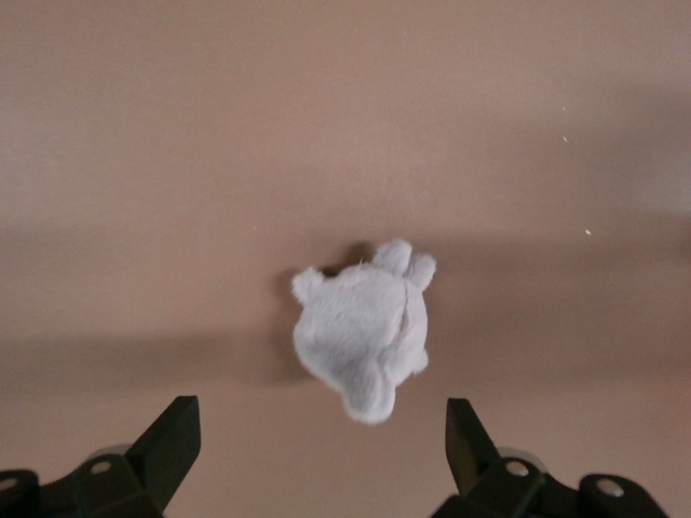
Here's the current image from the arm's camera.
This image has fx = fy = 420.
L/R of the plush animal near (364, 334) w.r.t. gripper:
Right
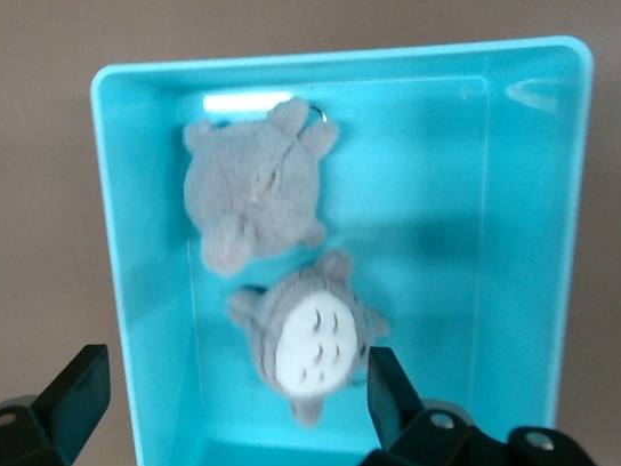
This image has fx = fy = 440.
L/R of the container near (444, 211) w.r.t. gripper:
Right
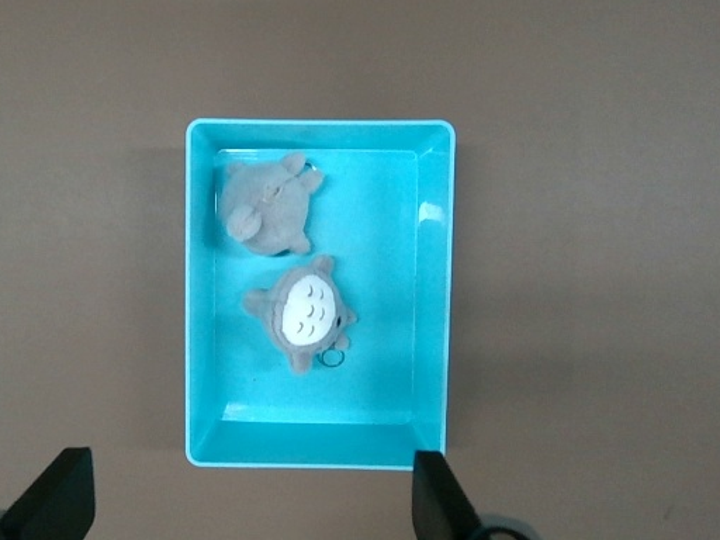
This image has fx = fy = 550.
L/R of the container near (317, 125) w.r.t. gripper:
Right
